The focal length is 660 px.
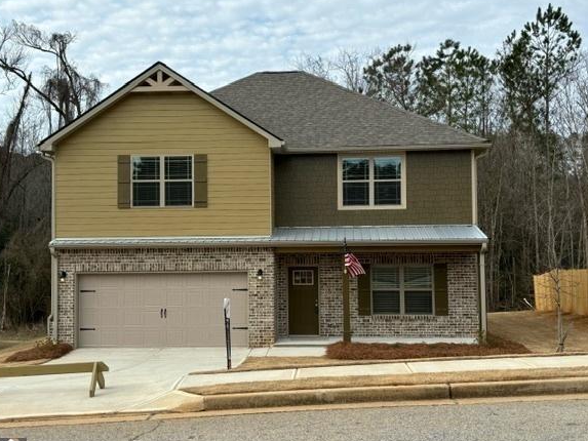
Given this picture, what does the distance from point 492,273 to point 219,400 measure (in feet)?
101

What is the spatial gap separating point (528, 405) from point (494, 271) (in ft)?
102

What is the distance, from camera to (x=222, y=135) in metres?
17.2

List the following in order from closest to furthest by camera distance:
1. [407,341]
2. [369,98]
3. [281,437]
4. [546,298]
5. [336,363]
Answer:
[281,437]
[336,363]
[407,341]
[369,98]
[546,298]

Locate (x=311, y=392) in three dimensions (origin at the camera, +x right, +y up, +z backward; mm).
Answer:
(230, -2274, -8809)

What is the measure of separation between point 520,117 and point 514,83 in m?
1.85

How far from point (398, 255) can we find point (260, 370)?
7394 mm

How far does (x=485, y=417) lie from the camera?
764cm

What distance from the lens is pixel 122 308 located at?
17.4 metres

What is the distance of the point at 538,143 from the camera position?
35.7 m

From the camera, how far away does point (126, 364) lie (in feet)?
47.4

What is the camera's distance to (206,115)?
17224mm

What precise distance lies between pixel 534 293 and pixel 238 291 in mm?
23382

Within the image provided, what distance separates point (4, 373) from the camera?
34.2 feet

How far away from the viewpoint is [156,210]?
17.2m

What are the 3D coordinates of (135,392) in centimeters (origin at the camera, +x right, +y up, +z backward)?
(-248, -270, -1039)

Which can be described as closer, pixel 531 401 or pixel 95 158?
pixel 531 401

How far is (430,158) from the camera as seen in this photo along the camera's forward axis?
18.0 meters

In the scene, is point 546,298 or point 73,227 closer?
point 73,227

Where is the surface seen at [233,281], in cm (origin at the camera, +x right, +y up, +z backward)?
(-157, -159, -1723)

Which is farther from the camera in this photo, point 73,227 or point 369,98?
point 369,98

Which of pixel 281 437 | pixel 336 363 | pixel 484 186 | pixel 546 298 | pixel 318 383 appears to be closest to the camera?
pixel 281 437

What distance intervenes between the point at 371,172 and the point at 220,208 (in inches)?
169
